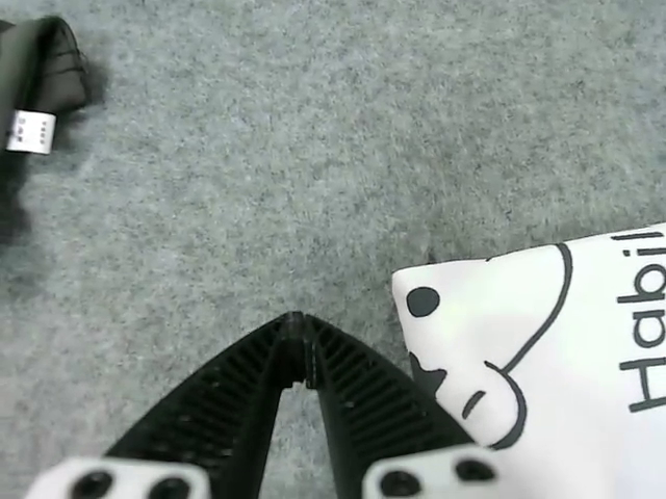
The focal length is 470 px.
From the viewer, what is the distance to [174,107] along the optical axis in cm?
18.5

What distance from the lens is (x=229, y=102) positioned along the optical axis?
18.8 centimetres

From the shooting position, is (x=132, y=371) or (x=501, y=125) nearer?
(x=132, y=371)

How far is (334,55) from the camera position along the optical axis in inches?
7.92

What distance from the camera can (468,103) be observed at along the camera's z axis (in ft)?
0.67

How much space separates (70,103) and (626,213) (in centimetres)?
22.3

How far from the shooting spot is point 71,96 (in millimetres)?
173

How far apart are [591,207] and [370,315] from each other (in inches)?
4.11

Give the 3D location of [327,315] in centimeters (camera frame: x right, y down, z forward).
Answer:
(0.2, 2.5, 16.8)

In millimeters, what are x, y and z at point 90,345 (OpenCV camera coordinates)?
(-76, 33, 156)

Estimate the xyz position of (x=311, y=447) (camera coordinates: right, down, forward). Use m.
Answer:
(-0.003, 0.066, 0.154)

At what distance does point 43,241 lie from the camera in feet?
0.54

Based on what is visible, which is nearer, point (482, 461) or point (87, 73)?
point (482, 461)

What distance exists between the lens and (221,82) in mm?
190

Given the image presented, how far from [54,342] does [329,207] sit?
0.342 feet

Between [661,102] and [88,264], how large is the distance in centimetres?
25.2

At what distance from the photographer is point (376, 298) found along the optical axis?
0.17m

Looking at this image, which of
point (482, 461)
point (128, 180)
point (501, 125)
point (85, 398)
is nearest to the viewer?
point (482, 461)

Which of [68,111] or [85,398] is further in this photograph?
[68,111]

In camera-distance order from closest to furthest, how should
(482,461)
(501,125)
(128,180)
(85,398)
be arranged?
(482,461) < (85,398) < (128,180) < (501,125)

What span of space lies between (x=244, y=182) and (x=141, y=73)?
2.40 inches

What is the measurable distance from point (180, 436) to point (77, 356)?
89 millimetres

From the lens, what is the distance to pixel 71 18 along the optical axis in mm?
190
